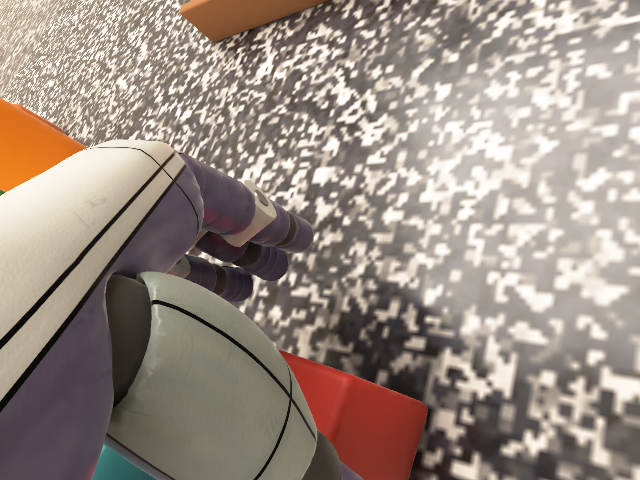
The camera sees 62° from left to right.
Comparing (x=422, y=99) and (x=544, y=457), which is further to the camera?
(x=422, y=99)

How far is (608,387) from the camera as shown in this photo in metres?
0.153

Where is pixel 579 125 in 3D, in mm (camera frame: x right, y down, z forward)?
(94, -41, 191)

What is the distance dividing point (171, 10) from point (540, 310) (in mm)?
434

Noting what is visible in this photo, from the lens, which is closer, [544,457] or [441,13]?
[544,457]

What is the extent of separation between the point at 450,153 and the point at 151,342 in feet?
0.564

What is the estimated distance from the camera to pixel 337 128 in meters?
0.273

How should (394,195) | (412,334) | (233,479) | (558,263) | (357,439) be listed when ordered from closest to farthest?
(233,479) → (357,439) → (558,263) → (412,334) → (394,195)

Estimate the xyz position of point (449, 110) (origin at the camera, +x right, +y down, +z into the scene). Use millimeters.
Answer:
(56, -56, 232)

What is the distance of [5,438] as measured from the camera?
0.054 meters

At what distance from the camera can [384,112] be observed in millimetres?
256

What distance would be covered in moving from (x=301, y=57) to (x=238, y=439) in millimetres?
274

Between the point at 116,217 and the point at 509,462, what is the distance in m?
0.136

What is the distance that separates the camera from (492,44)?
0.232m

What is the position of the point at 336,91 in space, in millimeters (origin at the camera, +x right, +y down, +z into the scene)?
(9, -80, 285)

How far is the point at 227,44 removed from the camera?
385 mm

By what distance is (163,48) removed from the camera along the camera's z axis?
1.491 feet

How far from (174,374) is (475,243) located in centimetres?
14.5

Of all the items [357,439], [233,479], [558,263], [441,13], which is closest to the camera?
[233,479]

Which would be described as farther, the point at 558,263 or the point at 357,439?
the point at 558,263

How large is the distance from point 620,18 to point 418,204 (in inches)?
3.98

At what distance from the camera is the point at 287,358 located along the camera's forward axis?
16.5cm

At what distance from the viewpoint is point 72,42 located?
24.84 inches
